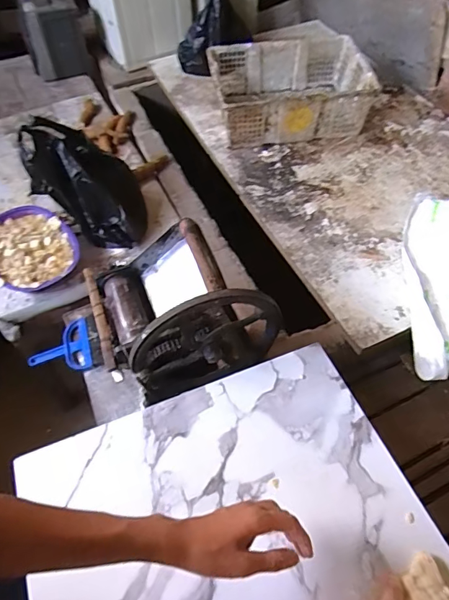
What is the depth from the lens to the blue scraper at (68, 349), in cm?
98.9
